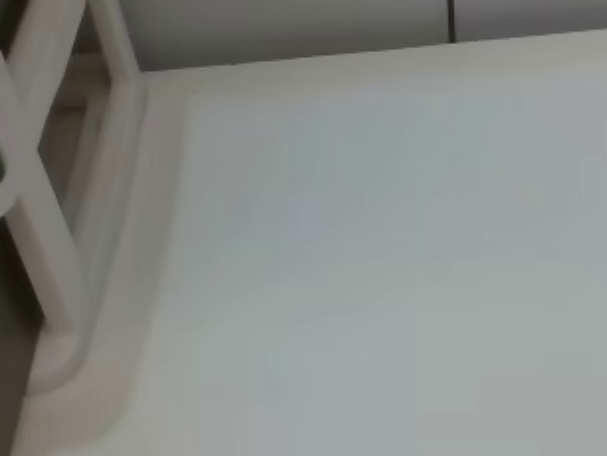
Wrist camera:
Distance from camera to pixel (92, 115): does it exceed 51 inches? No.
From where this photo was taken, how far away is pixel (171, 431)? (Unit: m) The depth is 0.493 metres.
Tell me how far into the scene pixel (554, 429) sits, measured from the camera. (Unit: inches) Close to 18.5 inches.
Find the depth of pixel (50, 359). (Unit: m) Its depth is about 0.519 metres.
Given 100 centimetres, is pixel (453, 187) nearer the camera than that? Yes.
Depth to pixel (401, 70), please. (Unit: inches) 26.5 inches.
